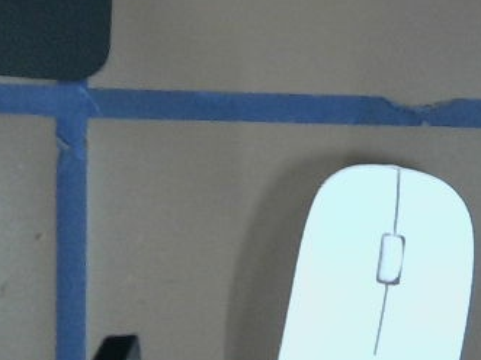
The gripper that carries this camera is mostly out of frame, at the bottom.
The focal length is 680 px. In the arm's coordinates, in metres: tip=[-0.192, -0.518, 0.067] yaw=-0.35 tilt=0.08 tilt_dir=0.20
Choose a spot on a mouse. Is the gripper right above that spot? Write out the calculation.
Mouse: at (378, 312)
Going straight down, the gripper lands at: (320, 277)
Error right in the image ≈ 0.017 m
Error up in the image ≈ -0.012 m
Image right, in the arm's axes = (cos(yaw), sin(yaw)) = (cos(-0.35), sin(-0.35)) = (0.939, -0.343)
Image up, in the arm's axes = (-sin(yaw), cos(yaw)) = (0.343, 0.939)
Move = error right × image right + error up × image up = 0.017 × (0.939, -0.343) + (-0.012) × (0.343, 0.939) = (0.012, -0.017) m
Target = tip + move = (-0.192, -0.518) + (0.012, -0.017) = (-0.180, -0.535) m
Length of the move = √(0.012² + (-0.017)²) = 0.021 m
Lined up (within 0.02 m)? 0.021 ≥ 0.02, so no
